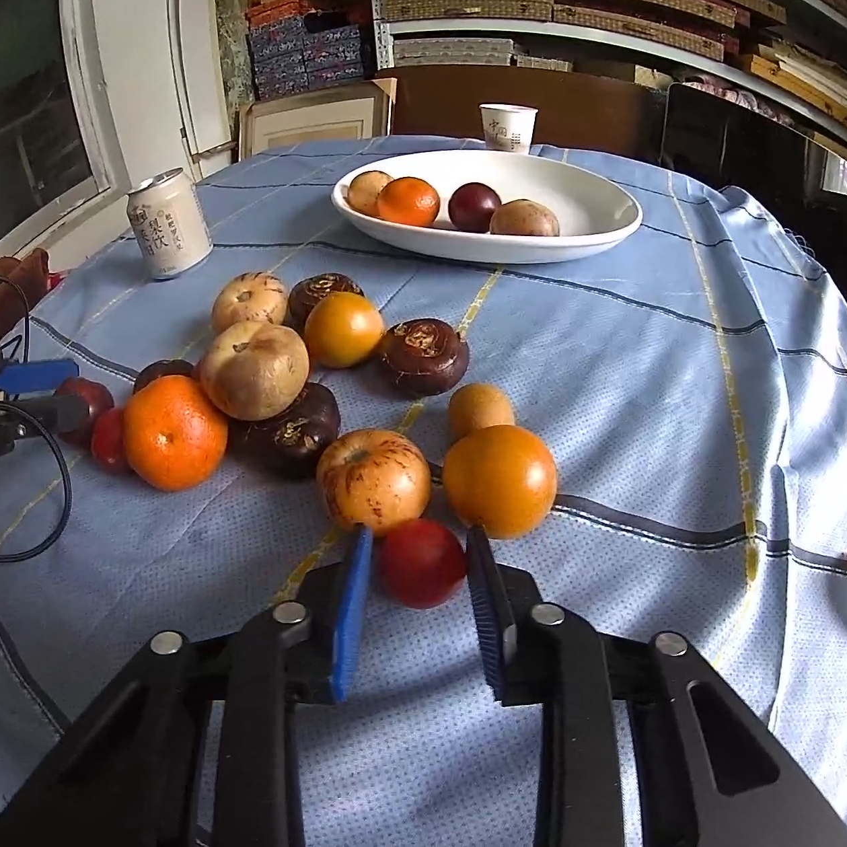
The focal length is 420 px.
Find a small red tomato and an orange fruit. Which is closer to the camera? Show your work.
Small red tomato: pixel (419, 562), depth ≈ 11.6 cm
Orange fruit: pixel (173, 429), depth ≈ 13.8 cm
Compare the depths: 11.6 < 13.8
Answer: small red tomato
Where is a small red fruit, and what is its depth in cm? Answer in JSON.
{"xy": [471, 207], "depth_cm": 26.0}
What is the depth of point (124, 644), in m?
0.107
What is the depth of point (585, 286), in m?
0.249
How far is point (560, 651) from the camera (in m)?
0.065
